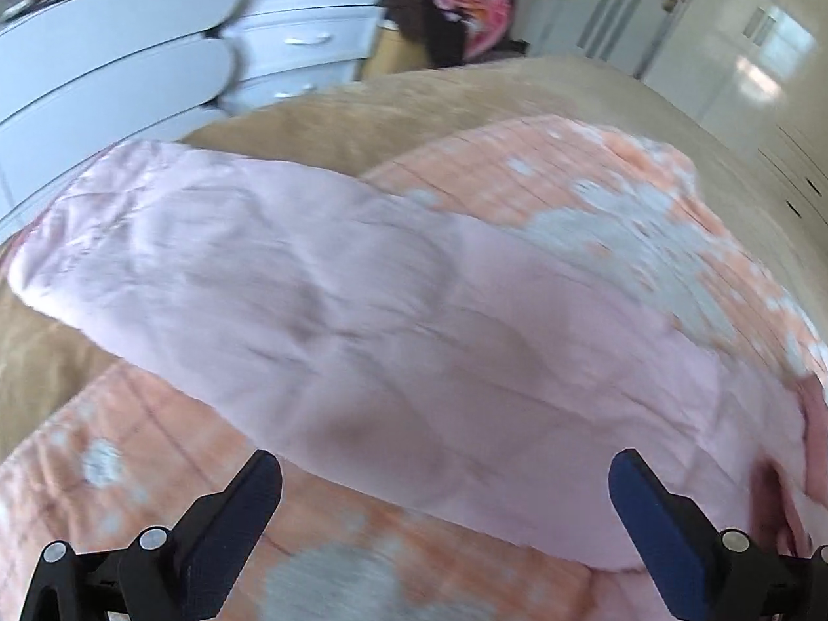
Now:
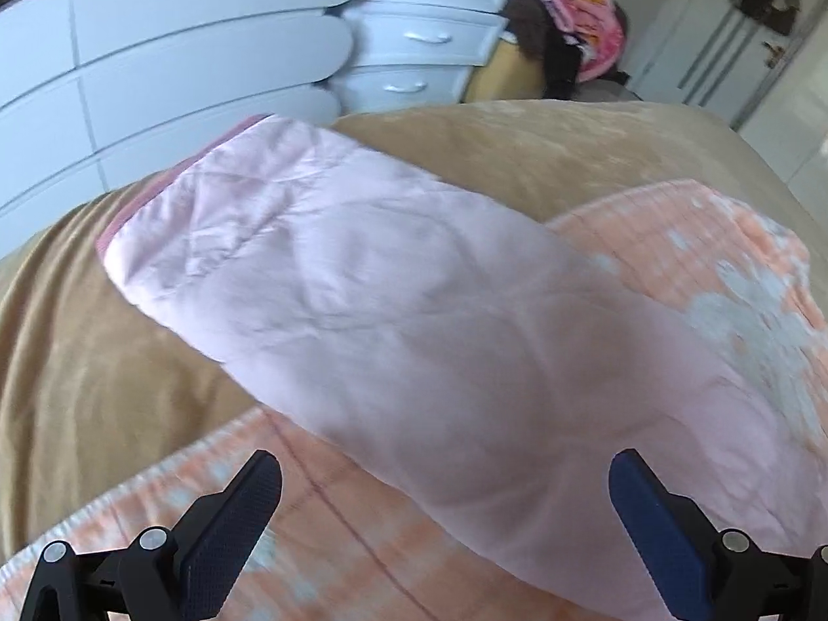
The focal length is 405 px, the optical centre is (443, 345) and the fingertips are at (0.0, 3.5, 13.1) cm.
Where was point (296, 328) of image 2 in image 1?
[121, 288]
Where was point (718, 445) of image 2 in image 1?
[547, 336]
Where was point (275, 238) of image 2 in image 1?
[118, 231]
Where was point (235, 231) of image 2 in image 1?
[92, 233]
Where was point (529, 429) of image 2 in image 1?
[296, 332]
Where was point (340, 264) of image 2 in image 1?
[156, 237]
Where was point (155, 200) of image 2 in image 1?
[40, 225]
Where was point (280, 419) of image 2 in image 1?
[128, 367]
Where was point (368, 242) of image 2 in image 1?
[176, 217]
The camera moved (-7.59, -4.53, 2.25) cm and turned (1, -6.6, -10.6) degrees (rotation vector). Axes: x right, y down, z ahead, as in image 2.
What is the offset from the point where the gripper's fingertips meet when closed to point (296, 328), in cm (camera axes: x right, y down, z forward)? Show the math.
Match in image 1: (121, 288)
Lens distortion: too large to triangulate
Depth by eye ≈ 14.6 cm
Right of the camera ≈ -5.5 cm
Down from the camera ≈ -0.6 cm
From the fingertips = (right, down, depth) - fingertips = (-5.5, -0.6, 14.6) - (0.0, 3.5, 13.1) = (-5.5, -4.1, 1.5) cm
Is that point where the fingertips would close? no
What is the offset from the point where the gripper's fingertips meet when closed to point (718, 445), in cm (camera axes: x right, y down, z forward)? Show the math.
Match in image 1: (547, 336)
Lens distortion: too large to triangulate
Depth by eye ≈ 18.0 cm
Right of the camera ≈ 15.2 cm
Down from the camera ≈ 5.5 cm
From the fingertips = (right, down, depth) - fingertips = (15.2, 5.5, 18.0) - (0.0, 3.5, 13.1) = (15.2, 2.0, 4.9) cm
Is that point where the fingertips would close? no
